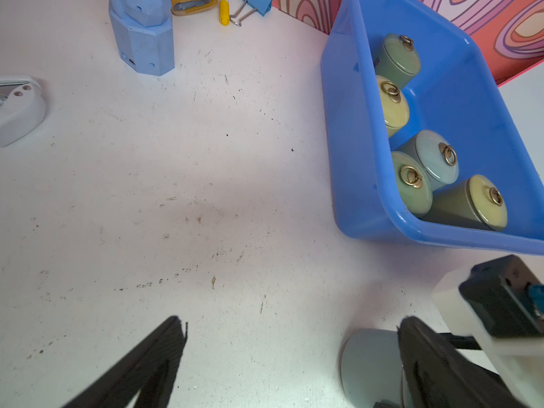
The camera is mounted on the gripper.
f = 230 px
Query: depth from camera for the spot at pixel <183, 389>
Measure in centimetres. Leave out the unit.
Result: 20.4
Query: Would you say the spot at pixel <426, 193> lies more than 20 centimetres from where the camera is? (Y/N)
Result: Y
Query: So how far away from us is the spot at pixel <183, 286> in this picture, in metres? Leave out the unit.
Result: 0.230
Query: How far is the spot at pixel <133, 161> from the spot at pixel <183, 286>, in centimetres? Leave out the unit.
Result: 13.3
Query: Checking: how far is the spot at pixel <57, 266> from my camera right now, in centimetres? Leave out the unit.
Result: 20.7
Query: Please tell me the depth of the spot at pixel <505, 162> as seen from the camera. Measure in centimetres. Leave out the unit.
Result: 32.9
